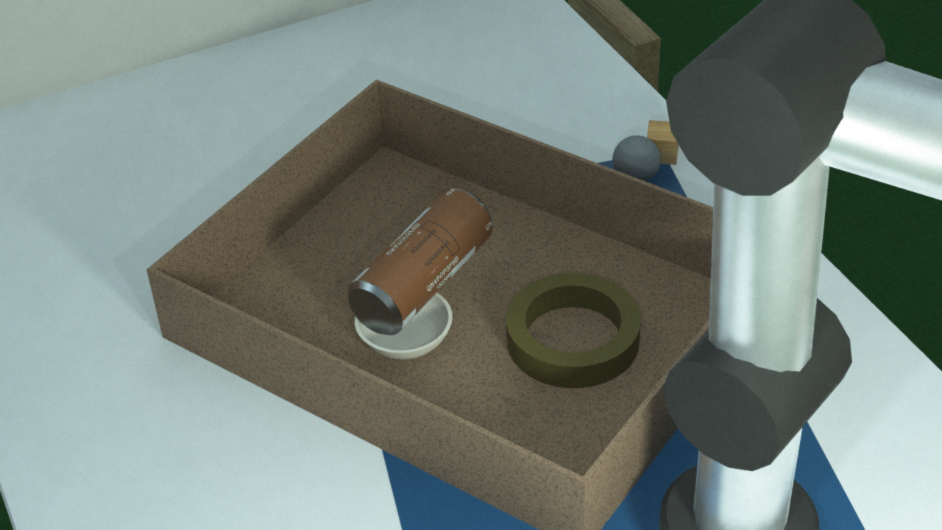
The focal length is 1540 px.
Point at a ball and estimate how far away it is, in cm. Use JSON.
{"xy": [636, 157], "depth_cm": 134.8}
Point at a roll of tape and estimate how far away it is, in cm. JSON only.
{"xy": [573, 364], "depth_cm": 117.7}
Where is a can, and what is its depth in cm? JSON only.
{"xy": [419, 262], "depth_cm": 119.5}
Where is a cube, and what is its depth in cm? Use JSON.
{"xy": [664, 140], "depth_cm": 138.0}
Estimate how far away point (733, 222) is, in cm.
85.6
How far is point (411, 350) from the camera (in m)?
1.192
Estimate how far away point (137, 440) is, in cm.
117.1
